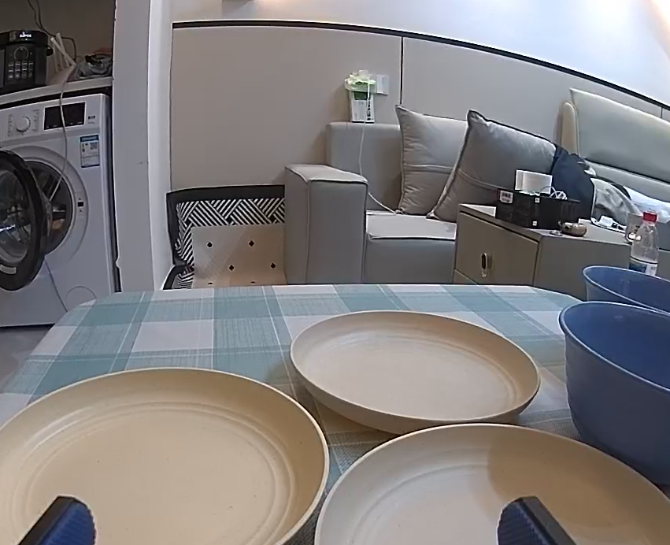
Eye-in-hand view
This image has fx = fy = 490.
Checking: how far is the spot at (x=454, y=46) from the spot at (x=517, y=458), in meters? Just the number.
2.30
Please identify which of the spot at (x=454, y=46) and the spot at (x=517, y=458) is nearest the camera.
spot at (x=517, y=458)
What's the distance from my viewpoint to the spot at (x=190, y=182), in meters? Just the number.
2.10
Could you estimate how far the spot at (x=161, y=283) is from the camera, in meters? Just the number.
1.82
Between the spot at (x=4, y=68) and the spot at (x=161, y=283), what's the distance, in meters? Just the number.
1.09
